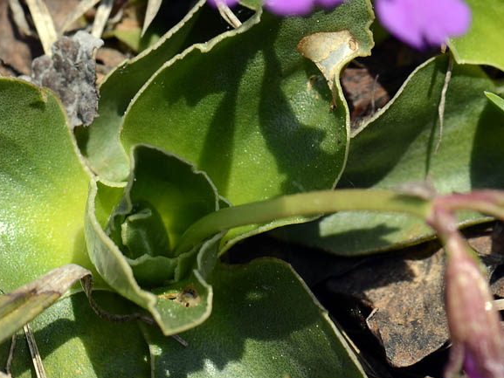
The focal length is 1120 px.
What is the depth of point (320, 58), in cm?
14.8
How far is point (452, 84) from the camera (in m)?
0.158
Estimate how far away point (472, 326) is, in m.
0.112
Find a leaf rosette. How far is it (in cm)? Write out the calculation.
Position in the image: (155, 237)
Endpoints: (139, 147), (174, 333)
Apparent span = √((174 - 139)² + (333 - 147)²) = 189 px
Real span ≈ 2.5 cm
Distance from the camera = focal length × real span / apparent span = 1120 × 2.5 / 189 = 14.8 cm
